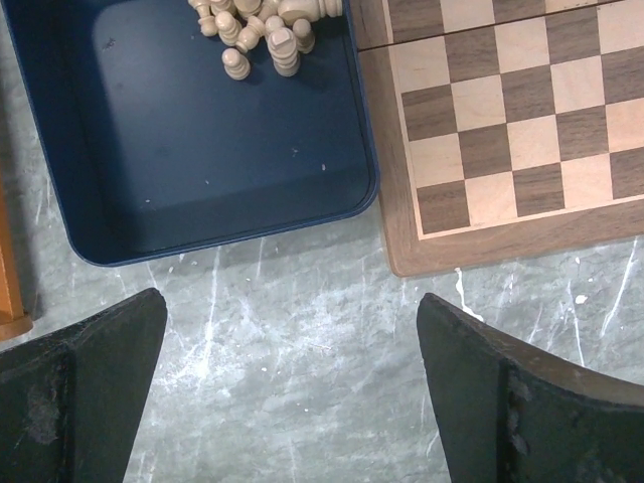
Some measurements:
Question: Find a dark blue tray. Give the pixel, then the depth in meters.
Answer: (x=183, y=152), 0.294 m

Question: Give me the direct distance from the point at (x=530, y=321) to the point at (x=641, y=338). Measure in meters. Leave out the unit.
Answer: 0.083

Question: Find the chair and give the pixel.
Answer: Not in view

